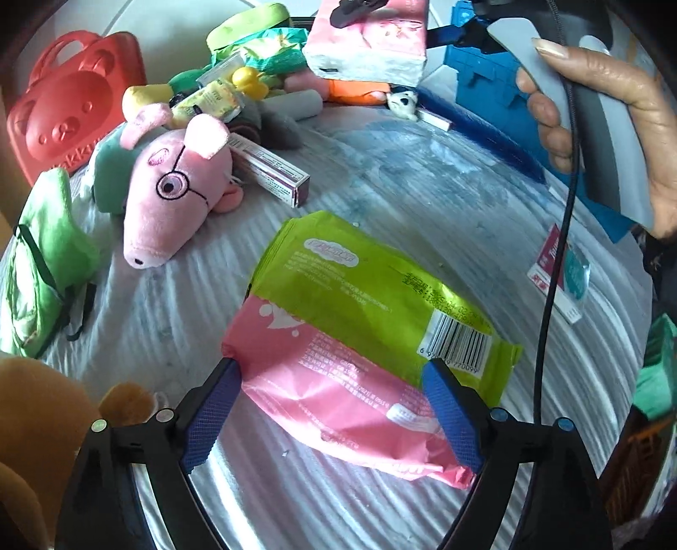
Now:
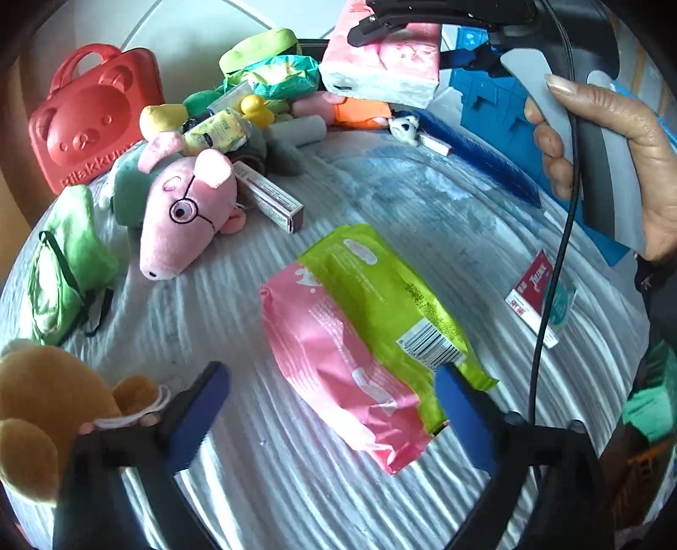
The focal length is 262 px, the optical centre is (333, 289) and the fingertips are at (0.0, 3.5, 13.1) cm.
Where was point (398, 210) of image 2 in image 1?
[408, 182]
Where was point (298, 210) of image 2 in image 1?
[304, 180]
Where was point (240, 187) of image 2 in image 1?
[236, 159]
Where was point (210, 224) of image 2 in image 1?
[203, 200]
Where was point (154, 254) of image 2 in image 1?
[140, 237]
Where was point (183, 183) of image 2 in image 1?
[172, 155]
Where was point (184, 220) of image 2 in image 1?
[173, 195]
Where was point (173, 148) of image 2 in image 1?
[160, 120]
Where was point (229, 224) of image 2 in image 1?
[225, 201]
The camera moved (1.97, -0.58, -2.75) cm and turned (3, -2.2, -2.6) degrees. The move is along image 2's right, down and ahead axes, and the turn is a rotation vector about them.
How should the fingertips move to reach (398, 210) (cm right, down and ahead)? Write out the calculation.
Match in image 1: (408, 182)
Lens distortion: too large to triangulate
Depth ≈ 27.8 cm
Right of the camera ≈ 7.3 cm
Down from the camera ≈ -8.8 cm
From the fingertips = (right, down, depth) - fingertips = (7.3, -8.8, 27.8) - (0.0, 3.5, 13.1) = (7.3, -12.3, 14.7) cm
If I closed now, would that point be between the fingertips? no
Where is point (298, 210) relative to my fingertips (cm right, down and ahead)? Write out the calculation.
Match in image 1: (304, 180)
Lens distortion: small
With the camera's turn undone = (304, 180) rotated by (-3, 2.2, 2.6) degrees = (319, 195)
Parallax in x = 319 - 298 = 21 px
Pixels from centre = 319 - 333 = -14 px
Depth = (focal length * move right - pixels from centre * move ahead) / parallax = (262 * 1.97 - (-14) * (-2.75)) / 21 = (516.14 - 38.5) / 21 = 477.64 / 21 = 22.7 cm
Right of the camera ≈ -3.2 cm
Down from the camera ≈ -7.1 cm
From the fingertips = (right, down, depth) - fingertips = (-3.2, -7.1, 22.7) - (0.0, 3.5, 13.1) = (-3.2, -10.6, 9.6) cm
If I closed now, would that point be between the fingertips? no
